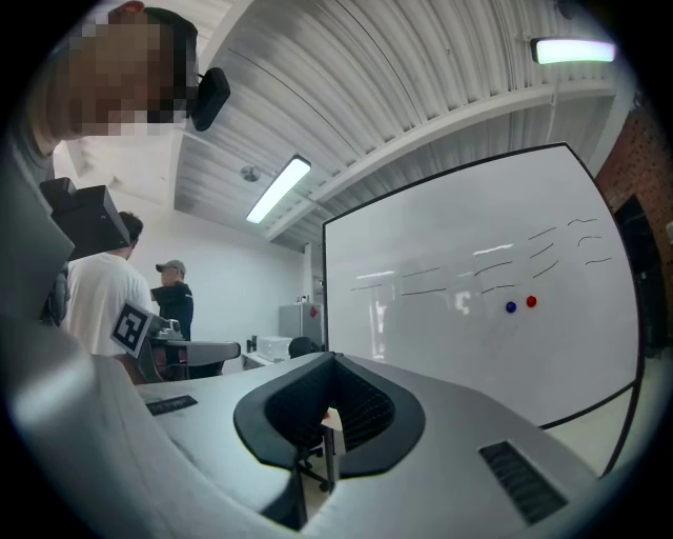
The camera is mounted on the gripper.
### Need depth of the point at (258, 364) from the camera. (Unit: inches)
77.0

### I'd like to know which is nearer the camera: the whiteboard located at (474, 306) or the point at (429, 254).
whiteboard located at (474, 306)

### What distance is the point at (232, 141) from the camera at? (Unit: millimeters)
1272

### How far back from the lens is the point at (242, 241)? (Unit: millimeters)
2605

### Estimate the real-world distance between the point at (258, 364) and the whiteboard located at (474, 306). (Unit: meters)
2.552

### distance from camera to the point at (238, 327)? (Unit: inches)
88.0

